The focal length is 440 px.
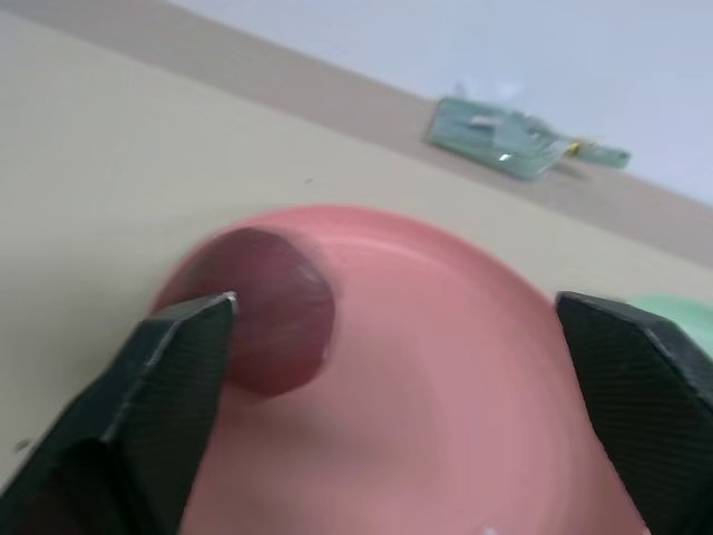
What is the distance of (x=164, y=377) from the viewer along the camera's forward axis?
0.218 feet

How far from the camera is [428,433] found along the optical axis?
167 millimetres

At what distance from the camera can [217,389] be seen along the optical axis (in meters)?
0.09

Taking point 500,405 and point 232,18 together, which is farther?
point 232,18

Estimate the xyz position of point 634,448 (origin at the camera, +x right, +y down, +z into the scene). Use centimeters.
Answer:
(4.6, 3.0, 7.2)

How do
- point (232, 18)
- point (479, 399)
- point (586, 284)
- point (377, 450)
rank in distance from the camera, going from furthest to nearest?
point (232, 18), point (586, 284), point (479, 399), point (377, 450)

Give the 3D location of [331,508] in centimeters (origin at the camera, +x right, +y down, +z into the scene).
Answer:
(-0.8, 7.4, 13.4)

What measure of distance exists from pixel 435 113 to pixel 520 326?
0.33 m

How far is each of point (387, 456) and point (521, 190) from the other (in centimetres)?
31.4

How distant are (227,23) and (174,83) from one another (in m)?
0.21

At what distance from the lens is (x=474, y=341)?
213 millimetres

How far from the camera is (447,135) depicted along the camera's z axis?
421 millimetres

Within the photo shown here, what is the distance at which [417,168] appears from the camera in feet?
1.18

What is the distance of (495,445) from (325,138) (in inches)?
10.14

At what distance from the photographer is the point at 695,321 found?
0.28 m

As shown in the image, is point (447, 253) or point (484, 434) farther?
point (447, 253)

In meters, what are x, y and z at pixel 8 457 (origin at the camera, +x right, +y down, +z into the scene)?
(-0.094, 0.051, 0.117)

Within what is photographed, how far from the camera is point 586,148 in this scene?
0.44 metres

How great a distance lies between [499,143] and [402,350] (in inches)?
11.91

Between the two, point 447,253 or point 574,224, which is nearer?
point 447,253

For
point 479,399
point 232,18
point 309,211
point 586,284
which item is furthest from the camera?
point 232,18

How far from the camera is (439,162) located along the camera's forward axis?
387mm

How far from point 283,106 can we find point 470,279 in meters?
0.23
